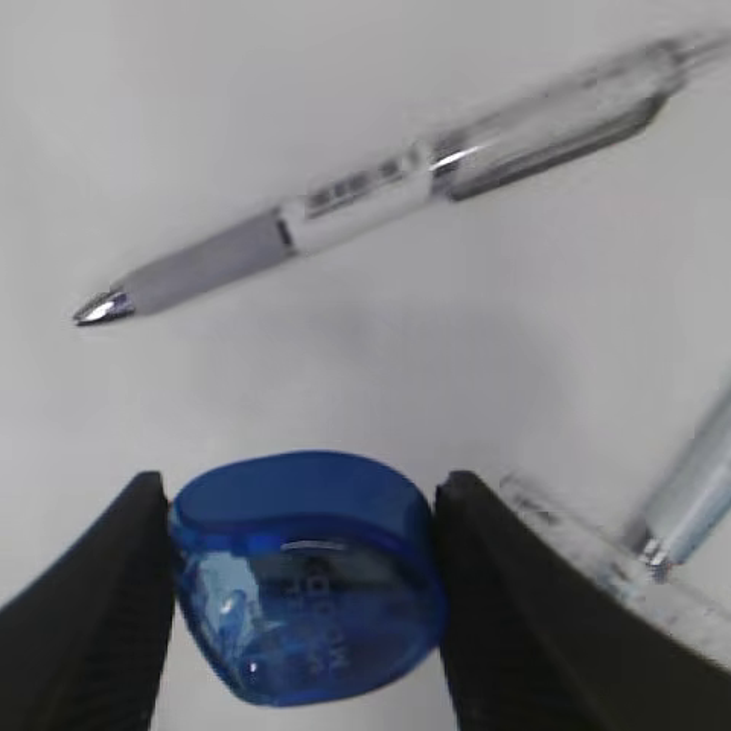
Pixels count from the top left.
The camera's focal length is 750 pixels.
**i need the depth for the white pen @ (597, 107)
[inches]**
It's 5.9 inches away.

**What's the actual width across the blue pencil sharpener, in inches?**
About 1.5 inches across.

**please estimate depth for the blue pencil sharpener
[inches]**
It's about 4.1 inches away.

